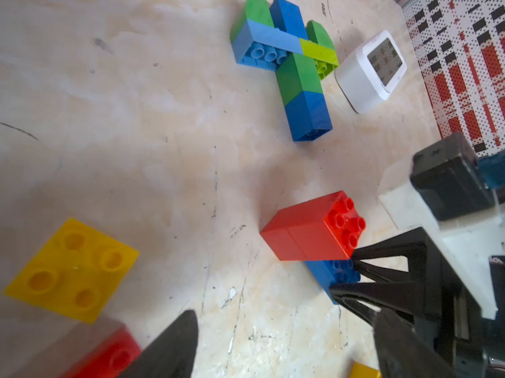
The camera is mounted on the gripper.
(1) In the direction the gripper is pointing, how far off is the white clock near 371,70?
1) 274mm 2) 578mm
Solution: 1
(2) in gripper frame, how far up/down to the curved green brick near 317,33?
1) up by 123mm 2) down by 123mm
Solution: 1
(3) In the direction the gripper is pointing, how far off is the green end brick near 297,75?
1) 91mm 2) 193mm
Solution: 2
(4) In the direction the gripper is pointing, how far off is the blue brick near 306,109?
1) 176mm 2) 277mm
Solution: 1
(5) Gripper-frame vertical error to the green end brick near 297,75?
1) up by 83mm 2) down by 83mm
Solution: 1
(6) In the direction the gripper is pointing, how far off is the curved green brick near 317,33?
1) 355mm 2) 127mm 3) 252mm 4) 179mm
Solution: 3
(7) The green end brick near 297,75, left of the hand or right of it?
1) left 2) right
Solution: 2
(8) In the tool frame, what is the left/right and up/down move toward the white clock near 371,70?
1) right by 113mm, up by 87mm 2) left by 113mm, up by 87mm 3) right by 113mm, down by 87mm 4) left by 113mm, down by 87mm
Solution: 1
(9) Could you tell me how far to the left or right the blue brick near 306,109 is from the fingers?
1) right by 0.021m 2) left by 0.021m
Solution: 1
